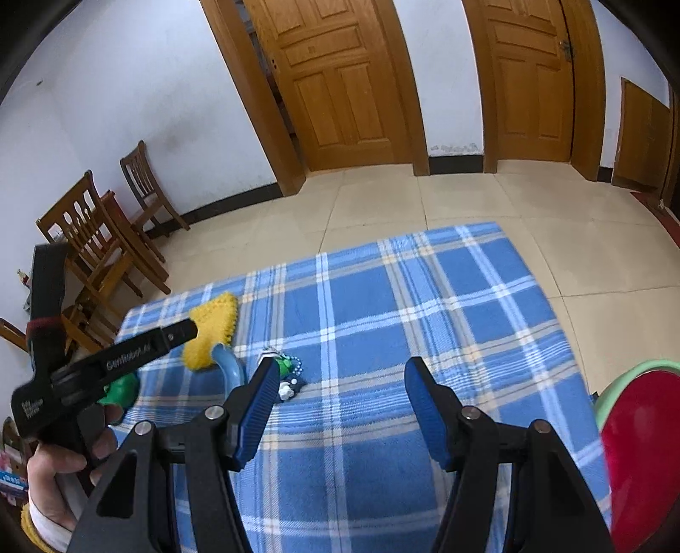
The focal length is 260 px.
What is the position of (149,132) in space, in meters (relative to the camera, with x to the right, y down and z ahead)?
(-1.421, -1.207, 1.256)

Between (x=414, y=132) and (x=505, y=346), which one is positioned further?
(x=414, y=132)

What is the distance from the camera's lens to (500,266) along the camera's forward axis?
0.205 metres

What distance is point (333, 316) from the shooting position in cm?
22.2

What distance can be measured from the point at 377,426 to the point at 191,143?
6.512 feet

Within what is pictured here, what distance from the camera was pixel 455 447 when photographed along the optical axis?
0.063 metres

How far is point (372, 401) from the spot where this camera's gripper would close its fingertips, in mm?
54

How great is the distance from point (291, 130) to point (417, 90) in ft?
3.259

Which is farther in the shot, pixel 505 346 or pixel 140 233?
pixel 140 233

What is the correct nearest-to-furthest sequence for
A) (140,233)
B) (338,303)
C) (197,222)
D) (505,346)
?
(505,346) → (338,303) → (140,233) → (197,222)

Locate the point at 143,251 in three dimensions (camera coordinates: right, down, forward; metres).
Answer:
(-1.216, -0.273, 1.252)

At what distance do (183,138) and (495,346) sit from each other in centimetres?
202.9

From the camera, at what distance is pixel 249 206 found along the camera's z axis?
1778mm

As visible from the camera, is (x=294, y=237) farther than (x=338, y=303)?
Yes

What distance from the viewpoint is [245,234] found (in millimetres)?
1524

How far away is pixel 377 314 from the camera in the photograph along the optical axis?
212 millimetres

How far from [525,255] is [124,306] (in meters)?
2.446

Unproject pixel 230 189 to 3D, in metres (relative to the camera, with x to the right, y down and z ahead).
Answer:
(-0.811, -0.780, 1.698)

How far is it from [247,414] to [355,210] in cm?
136.6

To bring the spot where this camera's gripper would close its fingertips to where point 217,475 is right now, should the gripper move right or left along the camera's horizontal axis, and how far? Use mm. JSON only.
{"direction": "left", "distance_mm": 32}

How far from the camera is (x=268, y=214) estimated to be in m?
1.604

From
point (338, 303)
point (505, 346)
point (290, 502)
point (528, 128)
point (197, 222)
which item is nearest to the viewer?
point (290, 502)

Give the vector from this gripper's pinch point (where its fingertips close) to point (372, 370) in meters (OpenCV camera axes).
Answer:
(0.022, 0.017, 0.051)

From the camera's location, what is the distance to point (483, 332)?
0.567ft

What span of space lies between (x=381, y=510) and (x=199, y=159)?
2.034 meters

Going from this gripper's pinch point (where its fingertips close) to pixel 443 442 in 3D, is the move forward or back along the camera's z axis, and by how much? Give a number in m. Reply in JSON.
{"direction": "back", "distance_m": 0.062}

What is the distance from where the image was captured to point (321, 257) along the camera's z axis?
0.908ft
